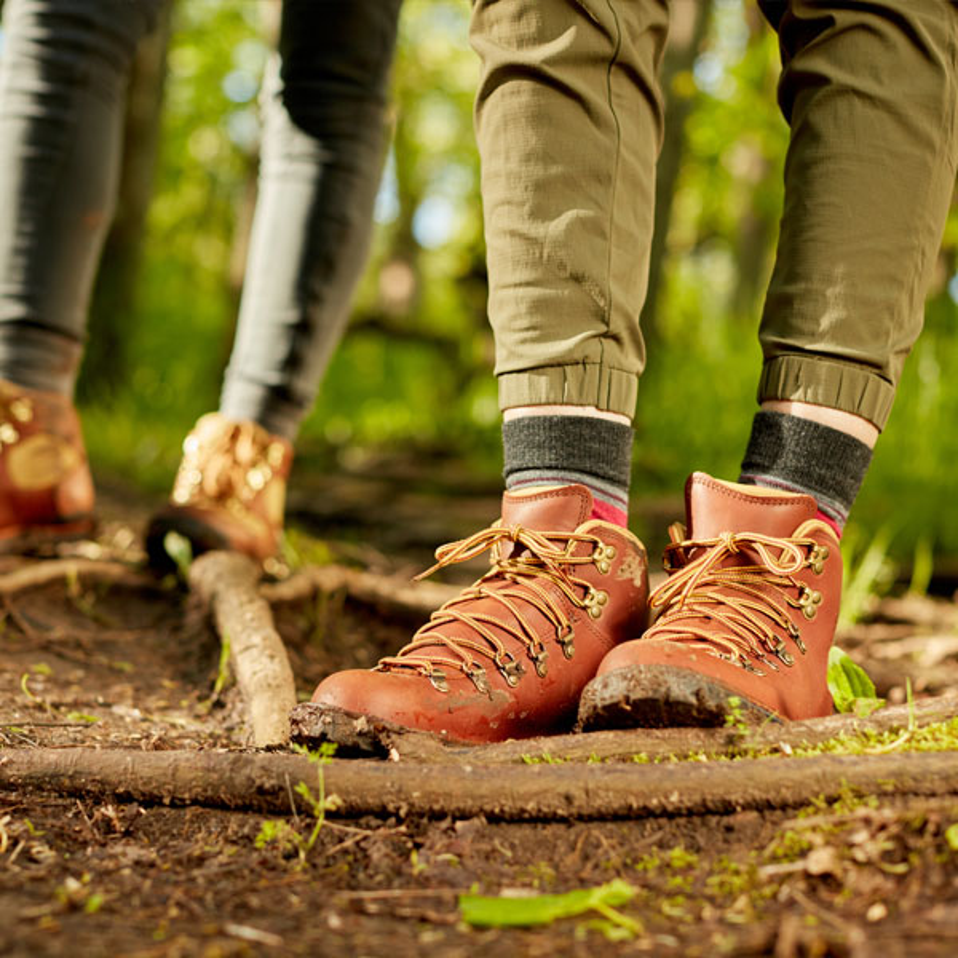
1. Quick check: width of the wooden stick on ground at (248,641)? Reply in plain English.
The estimated width of the wooden stick on ground at (248,641) is 4.2 cm.
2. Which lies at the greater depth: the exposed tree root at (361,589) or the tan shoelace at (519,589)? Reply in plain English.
Seen from the camera, of the exposed tree root at (361,589) and the tan shoelace at (519,589) the further one is the exposed tree root.
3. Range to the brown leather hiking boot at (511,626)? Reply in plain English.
The z-distance from the camera to the brown leather hiking boot at (511,626) is 109.7 cm.
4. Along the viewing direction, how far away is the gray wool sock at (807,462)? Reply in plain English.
As far as I can tell, the gray wool sock at (807,462) is 114.4 cm from the camera.
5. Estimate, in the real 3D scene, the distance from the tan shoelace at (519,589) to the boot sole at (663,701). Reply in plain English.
The vector from the tan shoelace at (519,589) to the boot sole at (663,701) has a length of 14.7 cm.
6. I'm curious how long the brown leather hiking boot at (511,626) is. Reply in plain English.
Based on the photo, the length of the brown leather hiking boot at (511,626) is estimated at 26.0 cm.
